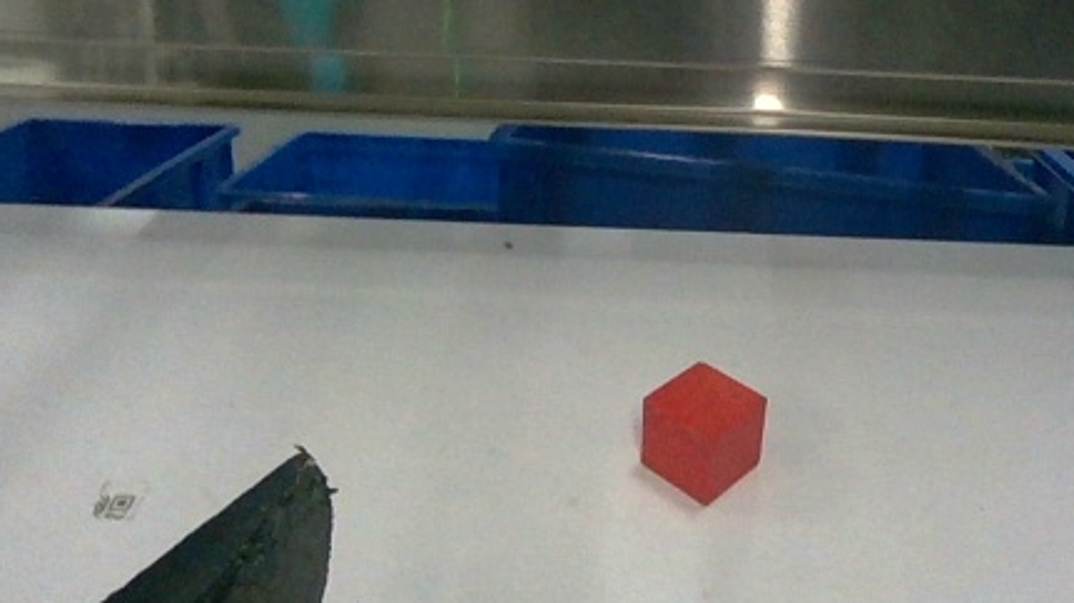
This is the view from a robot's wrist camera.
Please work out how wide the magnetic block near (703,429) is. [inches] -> Maybe 2.1 inches.
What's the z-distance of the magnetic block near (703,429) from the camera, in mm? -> Close to 381 millimetres.
